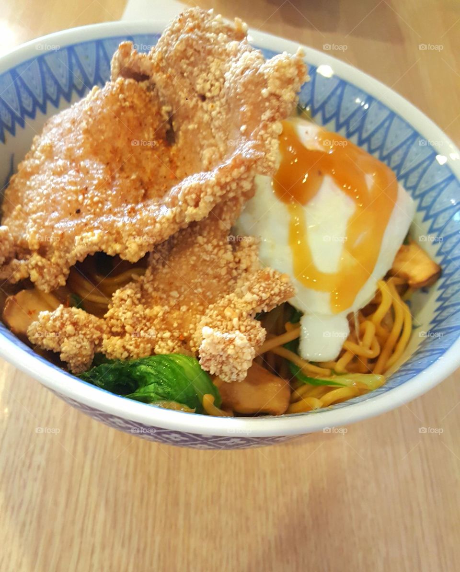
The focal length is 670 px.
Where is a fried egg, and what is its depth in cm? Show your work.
Pixel: (327, 228)
Opposite edges: (323, 129), (335, 359)
Apparent size = sqrt((335 - 323)^2 + (359 - 129)^2) = 230 px
Actual size: about 8.6 cm
Depth = focal length * actual size / apparent size = 670 * 8.6 / 230 = 25.1 cm
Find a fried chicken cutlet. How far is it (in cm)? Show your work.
Pixel: (181, 304)
Opposite edges: (46, 348), (284, 275)
Apparent size = sqrt((284 - 46)^2 + (348 - 275)^2) = 249 px
Actual size: about 8.5 cm
Depth = focal length * actual size / apparent size = 670 * 8.5 / 249 = 22.9 cm
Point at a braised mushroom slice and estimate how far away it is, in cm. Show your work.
Pixel: (256, 393)
Opposite edges: (219, 391), (290, 394)
Apparent size = sqrt((290 - 219)^2 + (394 - 391)^2) = 71 px
Actual size: about 2.5 cm
Depth = focal length * actual size / apparent size = 670 * 2.5 / 71 = 23.6 cm
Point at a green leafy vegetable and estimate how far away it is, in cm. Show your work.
Pixel: (155, 380)
Opposite edges: (80, 374), (218, 390)
Apparent size = sqrt((218 - 80)^2 + (390 - 374)^2) = 139 px
Actual size: about 4.6 cm
Depth = focal length * actual size / apparent size = 670 * 4.6 / 139 = 22.2 cm
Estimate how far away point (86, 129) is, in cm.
23.6
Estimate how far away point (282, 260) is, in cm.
24.7
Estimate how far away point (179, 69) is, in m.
0.236
